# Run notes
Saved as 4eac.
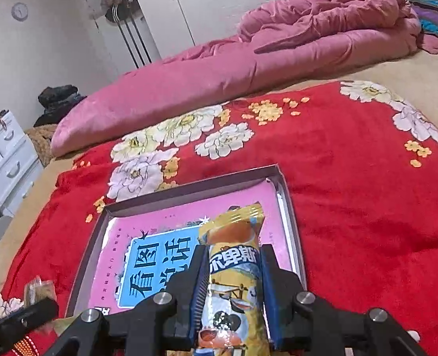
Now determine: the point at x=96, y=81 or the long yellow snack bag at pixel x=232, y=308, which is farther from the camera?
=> point at x=96, y=81
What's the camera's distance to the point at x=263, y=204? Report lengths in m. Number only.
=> 0.312
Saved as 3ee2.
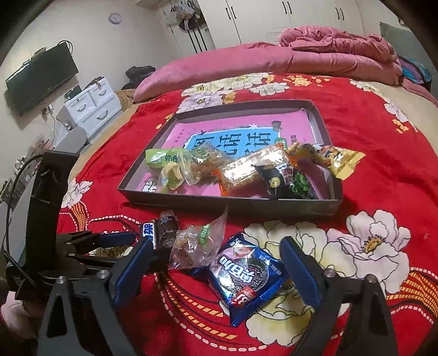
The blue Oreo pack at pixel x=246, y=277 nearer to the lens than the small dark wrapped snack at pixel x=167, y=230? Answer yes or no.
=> yes
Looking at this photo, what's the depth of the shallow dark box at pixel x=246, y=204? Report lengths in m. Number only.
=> 0.165
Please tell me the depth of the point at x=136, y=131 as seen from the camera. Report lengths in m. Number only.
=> 0.432
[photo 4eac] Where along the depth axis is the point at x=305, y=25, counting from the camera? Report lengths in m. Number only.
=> 0.585
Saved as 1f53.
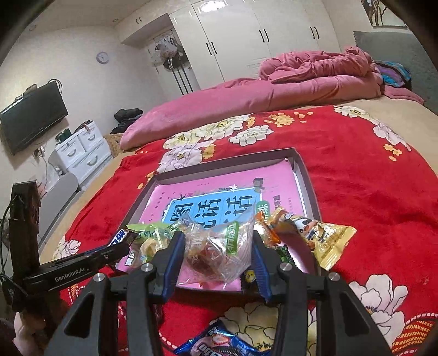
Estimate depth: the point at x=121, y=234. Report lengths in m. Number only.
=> 0.194
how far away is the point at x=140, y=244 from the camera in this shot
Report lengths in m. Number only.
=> 0.220
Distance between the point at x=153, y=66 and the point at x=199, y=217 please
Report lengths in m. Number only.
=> 3.630
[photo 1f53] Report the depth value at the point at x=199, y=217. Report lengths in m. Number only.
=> 0.256
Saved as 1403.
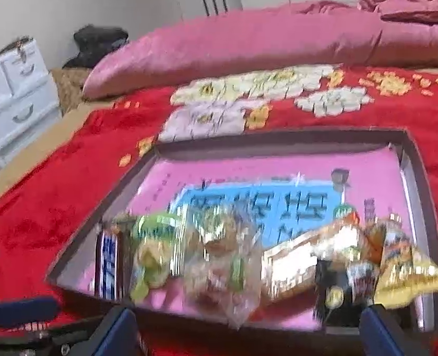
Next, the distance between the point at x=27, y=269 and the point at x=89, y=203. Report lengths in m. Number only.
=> 0.115
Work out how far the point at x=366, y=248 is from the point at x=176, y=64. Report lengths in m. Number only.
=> 0.627
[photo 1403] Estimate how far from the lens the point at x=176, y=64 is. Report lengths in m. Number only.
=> 0.701
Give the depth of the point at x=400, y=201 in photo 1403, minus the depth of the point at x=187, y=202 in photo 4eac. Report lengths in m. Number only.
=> -0.132
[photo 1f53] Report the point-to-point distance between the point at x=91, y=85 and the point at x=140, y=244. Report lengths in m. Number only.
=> 2.492
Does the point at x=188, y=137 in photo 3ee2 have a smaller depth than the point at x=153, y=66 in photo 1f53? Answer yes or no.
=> yes
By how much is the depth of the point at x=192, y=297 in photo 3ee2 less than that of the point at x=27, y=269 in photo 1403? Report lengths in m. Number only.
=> 0.170
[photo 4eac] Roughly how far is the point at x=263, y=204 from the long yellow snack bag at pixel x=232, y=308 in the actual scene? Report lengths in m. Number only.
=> 0.239
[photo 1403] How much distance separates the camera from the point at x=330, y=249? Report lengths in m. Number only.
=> 0.197
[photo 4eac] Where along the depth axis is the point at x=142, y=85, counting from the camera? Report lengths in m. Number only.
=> 0.686
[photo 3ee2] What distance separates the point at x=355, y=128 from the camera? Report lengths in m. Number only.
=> 0.198
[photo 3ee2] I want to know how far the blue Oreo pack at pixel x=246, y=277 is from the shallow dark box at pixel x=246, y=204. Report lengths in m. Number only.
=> 0.071
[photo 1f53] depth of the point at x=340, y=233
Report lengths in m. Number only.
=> 0.104
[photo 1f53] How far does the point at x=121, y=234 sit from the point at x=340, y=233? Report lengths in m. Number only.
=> 0.246
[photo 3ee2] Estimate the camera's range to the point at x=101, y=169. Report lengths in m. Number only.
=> 0.368
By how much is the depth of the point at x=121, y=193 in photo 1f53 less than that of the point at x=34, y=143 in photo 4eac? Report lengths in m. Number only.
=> 0.951
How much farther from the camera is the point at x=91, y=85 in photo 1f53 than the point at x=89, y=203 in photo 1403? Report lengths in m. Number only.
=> 1.050
